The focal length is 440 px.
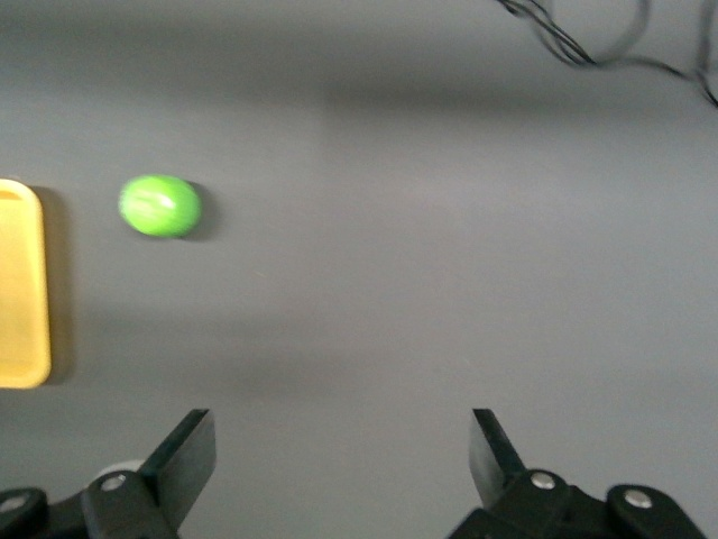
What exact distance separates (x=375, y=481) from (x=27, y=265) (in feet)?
1.79

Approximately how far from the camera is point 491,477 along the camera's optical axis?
120 mm

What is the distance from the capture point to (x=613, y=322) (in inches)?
22.26

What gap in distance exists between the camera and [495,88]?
52.8cm

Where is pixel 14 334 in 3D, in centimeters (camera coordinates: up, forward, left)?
(-8.4, 57.4, 46.4)

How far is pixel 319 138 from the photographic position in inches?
21.19

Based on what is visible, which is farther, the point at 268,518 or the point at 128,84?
the point at 268,518

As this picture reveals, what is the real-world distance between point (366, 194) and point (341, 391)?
0.858 feet

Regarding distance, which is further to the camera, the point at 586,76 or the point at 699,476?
the point at 699,476

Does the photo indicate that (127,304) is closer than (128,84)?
No

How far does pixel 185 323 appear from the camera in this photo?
572 millimetres

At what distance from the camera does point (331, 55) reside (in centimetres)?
52.5

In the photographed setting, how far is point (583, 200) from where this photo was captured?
1.788 ft

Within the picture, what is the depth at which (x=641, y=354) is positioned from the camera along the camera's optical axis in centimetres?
57.1

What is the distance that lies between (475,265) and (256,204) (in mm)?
289

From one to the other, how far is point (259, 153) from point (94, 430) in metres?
0.44

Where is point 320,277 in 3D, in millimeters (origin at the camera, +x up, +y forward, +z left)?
(-9, 562, 54)

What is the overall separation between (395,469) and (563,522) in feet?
1.80

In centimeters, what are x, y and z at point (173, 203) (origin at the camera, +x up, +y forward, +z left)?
(7.7, 49.2, 21.5)

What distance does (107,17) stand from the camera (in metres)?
0.52

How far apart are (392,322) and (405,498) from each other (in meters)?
0.25
